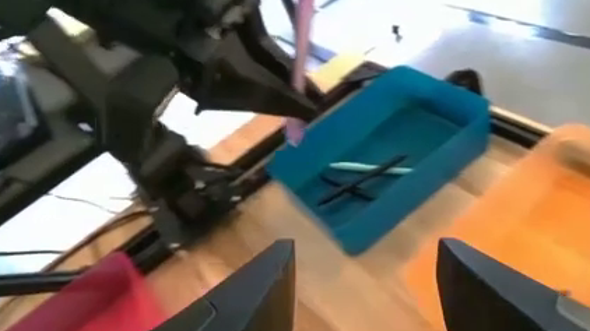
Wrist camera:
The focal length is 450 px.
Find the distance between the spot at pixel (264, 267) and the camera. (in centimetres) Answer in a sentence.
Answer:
It's roughly 8.8 cm from the lens.
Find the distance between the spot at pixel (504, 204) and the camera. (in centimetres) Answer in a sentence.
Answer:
It's roughly 46.5 cm from the lens.
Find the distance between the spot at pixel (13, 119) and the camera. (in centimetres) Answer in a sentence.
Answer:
It's roughly 105.7 cm from the lens.
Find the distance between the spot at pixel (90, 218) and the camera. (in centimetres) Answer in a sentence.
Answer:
It's roughly 83.5 cm from the lens.
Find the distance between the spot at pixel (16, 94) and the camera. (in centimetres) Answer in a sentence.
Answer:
It's roughly 116.4 cm from the lens.
